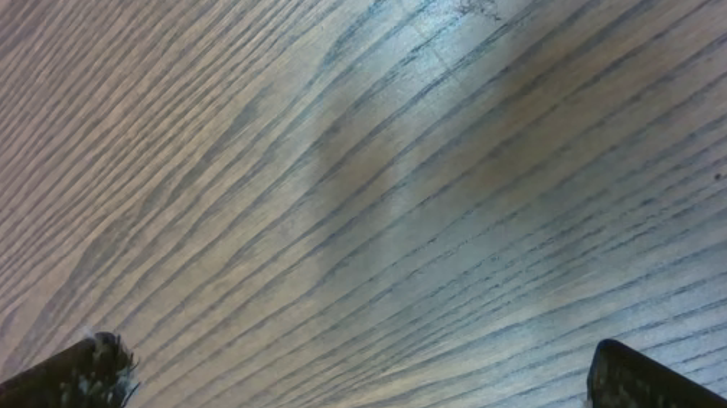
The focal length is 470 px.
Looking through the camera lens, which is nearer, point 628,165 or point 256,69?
point 628,165

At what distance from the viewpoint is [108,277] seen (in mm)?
220

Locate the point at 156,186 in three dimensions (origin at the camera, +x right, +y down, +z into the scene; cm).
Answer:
(-8.7, -0.7, 19.6)

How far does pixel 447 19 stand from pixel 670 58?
0.065 meters

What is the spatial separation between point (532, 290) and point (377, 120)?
0.268 feet

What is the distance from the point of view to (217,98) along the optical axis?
175 mm

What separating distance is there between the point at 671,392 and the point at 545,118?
0.306 ft

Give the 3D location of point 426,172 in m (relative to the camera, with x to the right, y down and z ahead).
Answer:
(0.022, -0.011, 0.163)

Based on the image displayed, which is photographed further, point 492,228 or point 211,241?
point 211,241

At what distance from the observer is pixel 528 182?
6.09 inches

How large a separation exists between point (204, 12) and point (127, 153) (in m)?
0.070

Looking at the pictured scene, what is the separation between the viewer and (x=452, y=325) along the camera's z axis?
0.590ft

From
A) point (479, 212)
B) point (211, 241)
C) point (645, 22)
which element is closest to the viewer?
point (645, 22)

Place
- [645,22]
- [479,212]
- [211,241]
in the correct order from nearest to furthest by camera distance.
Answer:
1. [645,22]
2. [479,212]
3. [211,241]

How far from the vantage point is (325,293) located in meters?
0.191

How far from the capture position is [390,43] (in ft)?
0.498

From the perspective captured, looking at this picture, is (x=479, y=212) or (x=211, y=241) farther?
(x=211, y=241)

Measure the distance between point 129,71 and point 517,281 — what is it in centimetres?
16.7

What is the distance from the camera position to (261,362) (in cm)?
21.2

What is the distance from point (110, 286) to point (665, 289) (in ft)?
0.757

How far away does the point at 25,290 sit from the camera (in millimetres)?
239

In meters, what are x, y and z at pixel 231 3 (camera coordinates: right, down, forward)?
(-0.046, -0.070, 0.162)

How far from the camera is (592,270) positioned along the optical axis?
159mm
